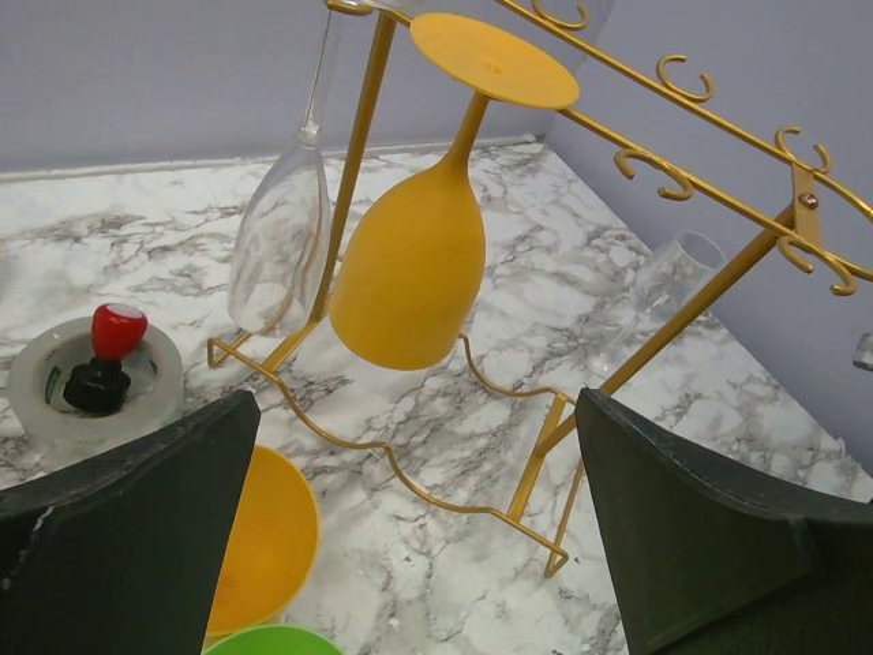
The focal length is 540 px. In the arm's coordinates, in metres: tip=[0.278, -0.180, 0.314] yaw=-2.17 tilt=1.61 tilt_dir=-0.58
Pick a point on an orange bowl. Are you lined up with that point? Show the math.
Orange bowl: pixel (274, 532)
Going straight down, the gripper lands at: (289, 646)
Offset right in the image ≈ -0.027 m
Offset up in the image ≈ 0.025 m
Image right, in the arm's axes = (cos(yaw), sin(yaw)) = (cos(-2.17), sin(-2.17)) = (-0.564, -0.826)
Image up, in the arm's axes = (-sin(yaw), cos(yaw)) = (0.826, -0.564)
Move = offset right · image right + offset up · image up = -0.027 · (-0.564, -0.826) + 0.025 · (0.826, -0.564) = (0.036, 0.008) m
Goal = tip + move = (0.278, -0.180) + (0.036, 0.008) = (0.314, -0.172) m
Distance to move = √(0.036² + 0.008²) = 0.037 m
Lined up (within 0.02 m)? 0.037 ≥ 0.02, so no
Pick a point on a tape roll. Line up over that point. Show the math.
Tape roll: pixel (68, 435)
Going straight down, the gripper lands at: (289, 646)
Offset right in the image ≈ -0.171 m
Offset up in the image ≈ 0.103 m
Image right, in the arm's axes = (cos(yaw), sin(yaw)) = (cos(-2.17), sin(-2.17)) = (-0.564, -0.826)
Image up, in the arm's axes = (-sin(yaw), cos(yaw)) = (0.826, -0.564)
Move = offset right · image right + offset up · image up = -0.171 · (-0.564, -0.826) + 0.103 · (0.826, -0.564) = (0.182, 0.083) m
Goal = tip + move = (0.278, -0.180) + (0.182, 0.083) = (0.460, -0.097) m
Distance to move = √(0.182² + 0.083²) = 0.200 m
Lined up to begin with (within 0.02 m)? 0.200 ≥ 0.02, so no
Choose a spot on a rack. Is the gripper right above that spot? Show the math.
Rack: pixel (793, 232)
Going straight down, the gripper lands at: (289, 646)
Offset right in the image ≈ 0.157 m
Offset up in the image ≈ 0.101 m
Image right, in the arm's axes = (cos(yaw), sin(yaw)) = (cos(-2.17), sin(-2.17)) = (-0.564, -0.826)
Image up, in the arm's axes = (-sin(yaw), cos(yaw)) = (0.826, -0.564)
Move = offset right · image right + offset up · image up = 0.157 · (-0.564, -0.826) + 0.101 · (0.826, -0.564) = (-0.005, -0.187) m
Goal = tip + move = (0.278, -0.180) + (-0.005, -0.187) = (0.273, -0.367) m
Distance to move = √((-0.005)² + (-0.187)²) = 0.187 m
Lined up (within 0.02 m)? 0.187 ≥ 0.02, so no
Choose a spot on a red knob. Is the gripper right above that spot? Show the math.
Red knob: pixel (119, 326)
Going straight down, the gripper lands at: (289, 646)
Offset right in the image ≈ -0.162 m
Offset up in the image ≈ 0.174 m
Image right, in the arm's axes = (cos(yaw), sin(yaw)) = (cos(-2.17), sin(-2.17)) = (-0.564, -0.826)
Image up, in the arm's axes = (-sin(yaw), cos(yaw)) = (0.826, -0.564)
Move = offset right · image right + offset up · image up = -0.162 · (-0.564, -0.826) + 0.174 · (0.826, -0.564) = (0.235, 0.036) m
Goal = tip + move = (0.278, -0.180) + (0.235, 0.036) = (0.513, -0.144) m
Distance to move = √(0.235² + 0.036²) = 0.238 m
Lined up (within 0.02 m)? 0.238 ≥ 0.02, so no
